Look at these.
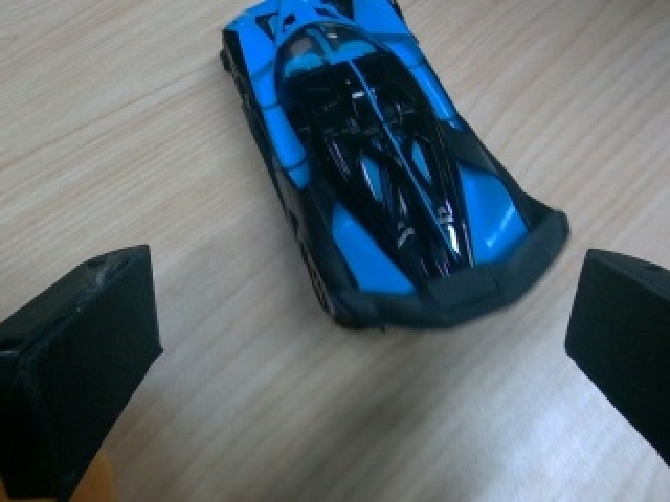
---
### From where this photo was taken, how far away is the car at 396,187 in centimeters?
It's about 13 cm away.

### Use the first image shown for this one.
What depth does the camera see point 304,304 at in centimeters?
15 cm, roughly.

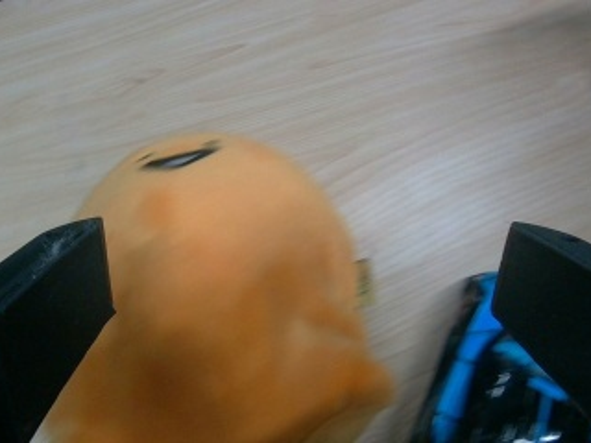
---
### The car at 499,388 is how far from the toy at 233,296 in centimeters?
About 12 cm, straight-line.

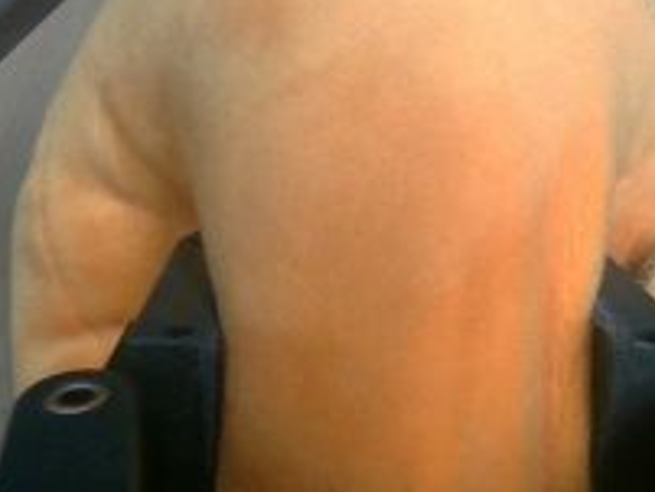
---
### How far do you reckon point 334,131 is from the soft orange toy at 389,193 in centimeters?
It comes to 1 cm.

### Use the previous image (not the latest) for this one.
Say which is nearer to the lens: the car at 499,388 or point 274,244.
Point 274,244 is closer.

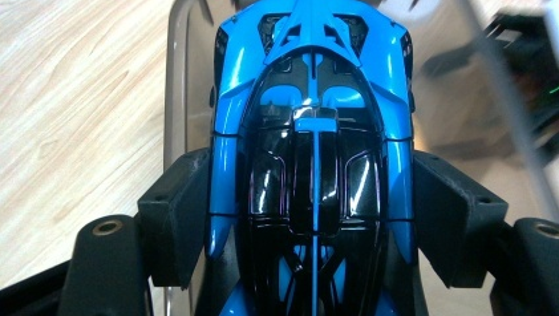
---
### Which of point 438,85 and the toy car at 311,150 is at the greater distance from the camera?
Point 438,85 is further.

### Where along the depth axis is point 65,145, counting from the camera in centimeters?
Roughly 26 cm.

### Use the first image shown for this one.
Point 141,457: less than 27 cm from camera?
yes

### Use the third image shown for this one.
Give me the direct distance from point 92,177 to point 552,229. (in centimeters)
Roughly 6 cm in a straight line.

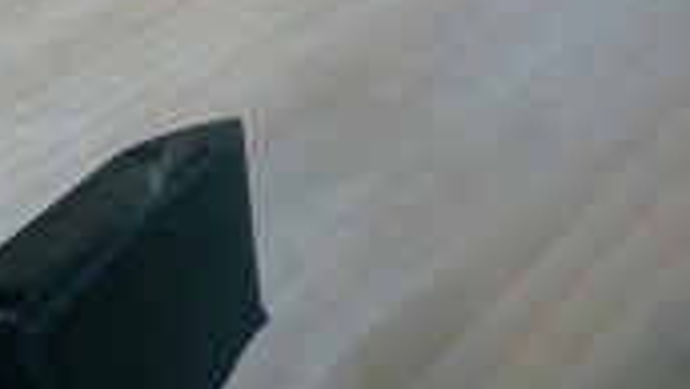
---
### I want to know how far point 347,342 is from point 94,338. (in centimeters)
Approximately 6 cm.

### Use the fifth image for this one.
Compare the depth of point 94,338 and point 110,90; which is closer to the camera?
I'd say point 94,338.

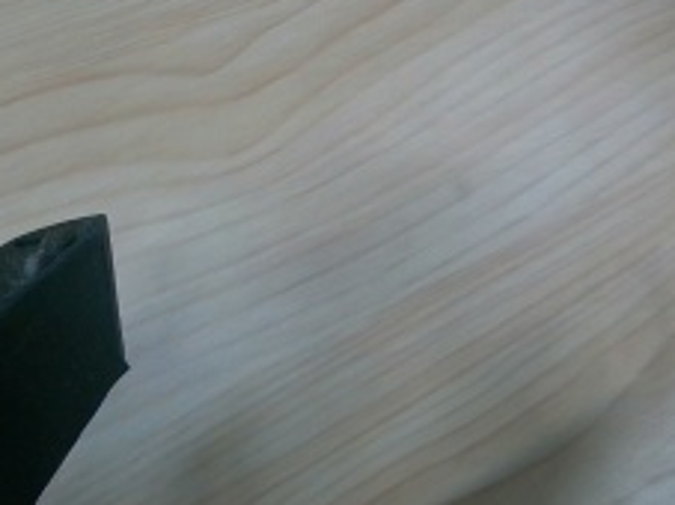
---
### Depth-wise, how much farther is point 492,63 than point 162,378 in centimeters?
3 cm behind.

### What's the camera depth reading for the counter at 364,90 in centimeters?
That's 15 cm.

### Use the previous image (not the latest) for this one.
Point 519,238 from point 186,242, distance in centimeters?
My estimate is 6 cm.

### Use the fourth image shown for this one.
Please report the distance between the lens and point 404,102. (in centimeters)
I'd say 9 cm.

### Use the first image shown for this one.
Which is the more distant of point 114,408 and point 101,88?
Point 101,88 is the farther one.

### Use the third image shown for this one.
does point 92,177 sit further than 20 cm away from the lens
no

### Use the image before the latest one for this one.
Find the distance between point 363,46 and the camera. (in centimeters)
It's roughly 15 cm from the lens.

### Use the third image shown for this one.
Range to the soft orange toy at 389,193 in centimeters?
8 cm.

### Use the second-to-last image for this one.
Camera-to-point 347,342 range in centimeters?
It's 13 cm away.

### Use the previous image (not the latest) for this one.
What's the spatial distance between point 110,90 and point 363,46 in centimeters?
That's roughly 4 cm.

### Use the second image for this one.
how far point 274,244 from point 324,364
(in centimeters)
It comes to 4 cm.

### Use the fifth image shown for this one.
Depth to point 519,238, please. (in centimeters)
That's 13 cm.

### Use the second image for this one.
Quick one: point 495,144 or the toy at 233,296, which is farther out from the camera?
I'd go with point 495,144.

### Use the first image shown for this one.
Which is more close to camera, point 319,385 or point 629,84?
Point 319,385 is nearer the lens.

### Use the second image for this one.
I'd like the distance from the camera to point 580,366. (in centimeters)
It's 7 cm away.

